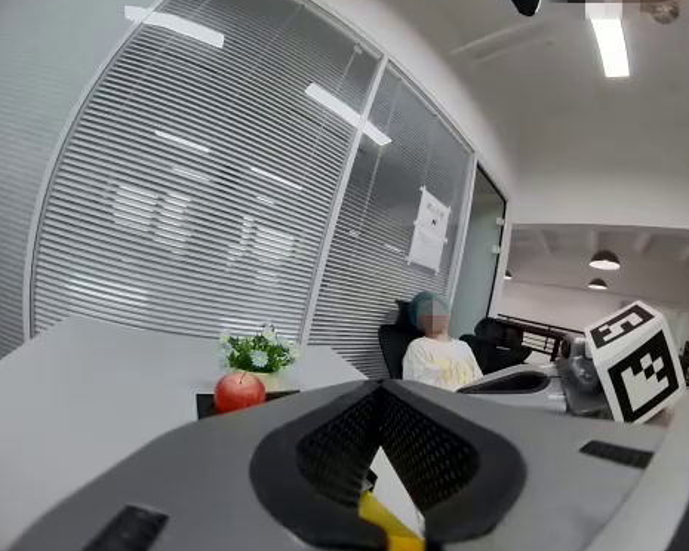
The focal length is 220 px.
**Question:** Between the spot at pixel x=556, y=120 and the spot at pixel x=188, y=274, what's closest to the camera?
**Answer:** The spot at pixel x=188, y=274

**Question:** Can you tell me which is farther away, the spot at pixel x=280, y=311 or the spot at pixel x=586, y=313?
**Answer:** The spot at pixel x=586, y=313

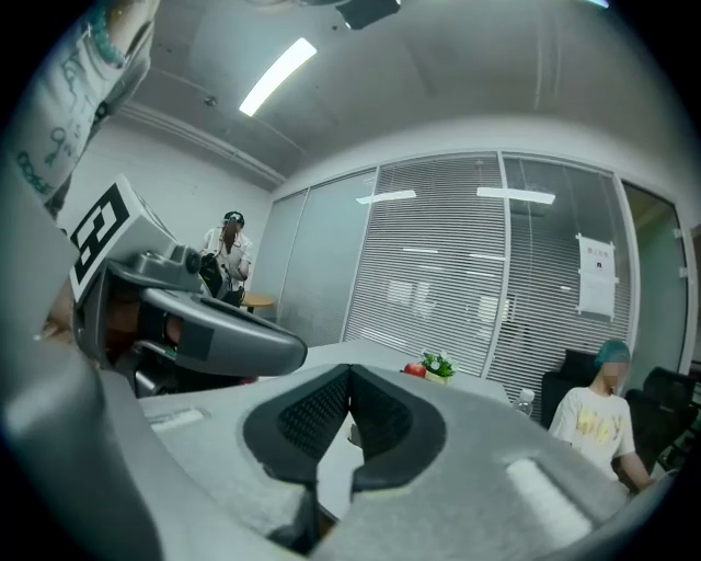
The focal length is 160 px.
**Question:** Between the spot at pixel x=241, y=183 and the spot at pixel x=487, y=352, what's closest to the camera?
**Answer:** The spot at pixel x=487, y=352

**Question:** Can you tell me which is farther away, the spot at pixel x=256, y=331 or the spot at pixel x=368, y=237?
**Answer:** The spot at pixel x=368, y=237

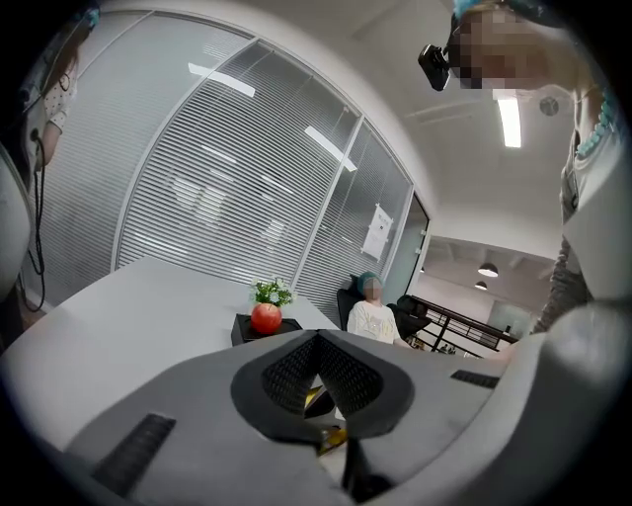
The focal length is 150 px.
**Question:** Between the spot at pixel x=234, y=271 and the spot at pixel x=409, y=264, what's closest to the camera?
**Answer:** The spot at pixel x=234, y=271

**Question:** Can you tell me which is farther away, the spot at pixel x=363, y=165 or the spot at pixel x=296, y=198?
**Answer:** The spot at pixel x=363, y=165

